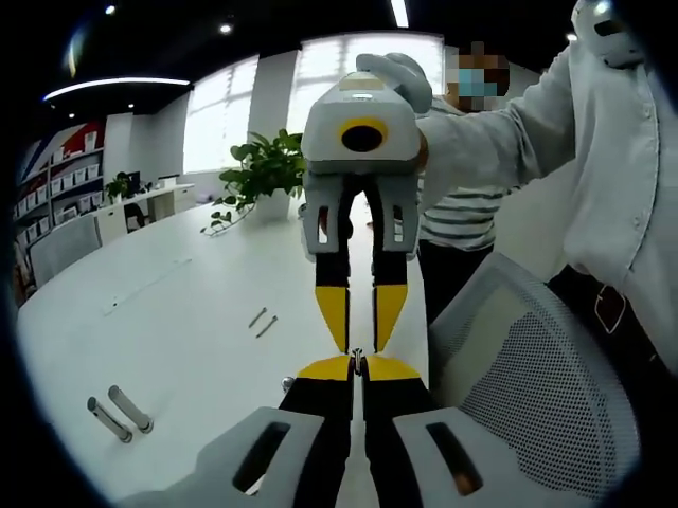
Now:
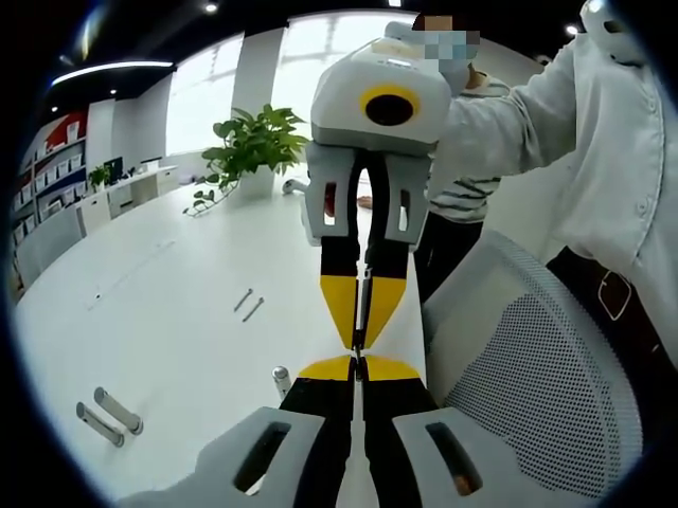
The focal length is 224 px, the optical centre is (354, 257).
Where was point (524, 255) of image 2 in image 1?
[525, 275]
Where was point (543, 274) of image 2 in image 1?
[543, 292]
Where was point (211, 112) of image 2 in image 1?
[228, 133]
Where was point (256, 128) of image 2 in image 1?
[272, 152]
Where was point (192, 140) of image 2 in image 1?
[208, 158]
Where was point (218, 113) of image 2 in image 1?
[235, 134]
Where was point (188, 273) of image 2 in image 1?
[204, 289]
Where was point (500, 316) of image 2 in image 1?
[503, 335]
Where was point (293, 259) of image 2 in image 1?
[307, 281]
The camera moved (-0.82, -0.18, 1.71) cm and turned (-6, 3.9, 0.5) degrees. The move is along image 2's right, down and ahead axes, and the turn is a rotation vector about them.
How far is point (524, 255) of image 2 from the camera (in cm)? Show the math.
In image 1: (525, 275)
Lens distortion: too large to triangulate
Depth ≈ 21.3 cm
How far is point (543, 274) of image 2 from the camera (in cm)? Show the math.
In image 1: (543, 292)
Lens distortion: too large to triangulate
Depth ≈ 18.1 cm
